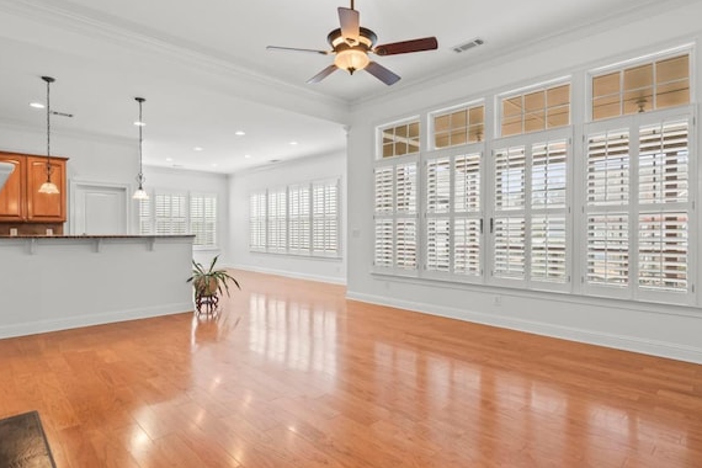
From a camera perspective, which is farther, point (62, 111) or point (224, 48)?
point (62, 111)

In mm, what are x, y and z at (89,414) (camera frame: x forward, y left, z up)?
(2466, 1662, -1145)

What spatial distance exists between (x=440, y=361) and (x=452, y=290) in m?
1.94

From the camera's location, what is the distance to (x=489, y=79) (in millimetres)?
5059

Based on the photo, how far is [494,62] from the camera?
4996 mm

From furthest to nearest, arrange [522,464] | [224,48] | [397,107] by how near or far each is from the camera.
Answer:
[397,107] → [224,48] → [522,464]

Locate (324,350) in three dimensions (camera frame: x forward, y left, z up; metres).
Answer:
(3.88, 0.26, -1.15)

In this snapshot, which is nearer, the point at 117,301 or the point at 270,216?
the point at 117,301

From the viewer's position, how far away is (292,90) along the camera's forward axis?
19.1ft

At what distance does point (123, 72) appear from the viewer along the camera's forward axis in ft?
14.4

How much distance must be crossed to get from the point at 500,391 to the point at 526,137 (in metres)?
3.04

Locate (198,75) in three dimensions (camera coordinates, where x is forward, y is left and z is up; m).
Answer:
(4.84, 1.86, 1.94)

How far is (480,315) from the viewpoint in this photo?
16.6 feet

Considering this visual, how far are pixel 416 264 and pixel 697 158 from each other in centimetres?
325

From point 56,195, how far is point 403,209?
6.20 metres

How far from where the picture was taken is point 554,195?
4457 mm

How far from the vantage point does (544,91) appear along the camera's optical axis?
15.3ft

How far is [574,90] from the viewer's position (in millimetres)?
4383

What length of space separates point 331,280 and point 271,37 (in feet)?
18.9

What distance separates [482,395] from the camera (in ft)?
9.27

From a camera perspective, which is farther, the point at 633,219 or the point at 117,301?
the point at 117,301

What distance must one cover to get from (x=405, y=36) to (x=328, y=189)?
5.17 meters

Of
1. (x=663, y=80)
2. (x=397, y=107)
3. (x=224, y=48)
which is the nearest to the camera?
(x=663, y=80)
